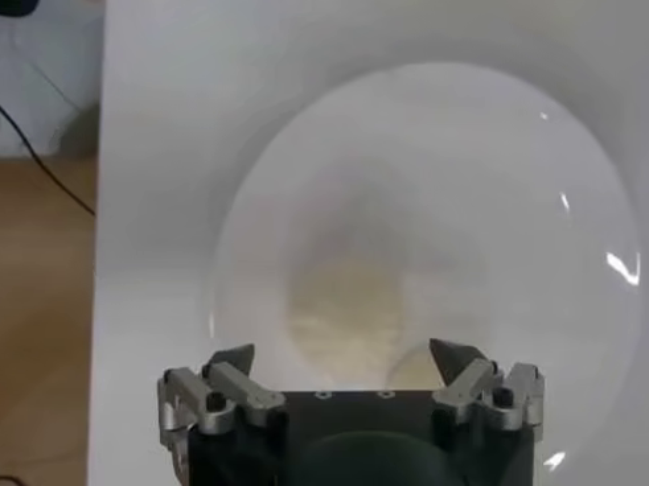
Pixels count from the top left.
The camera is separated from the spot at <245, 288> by 285 mm.
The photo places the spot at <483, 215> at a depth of 318 mm.
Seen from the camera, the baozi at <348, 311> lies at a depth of 306 mm.
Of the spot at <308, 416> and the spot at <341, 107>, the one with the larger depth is the spot at <341, 107>.
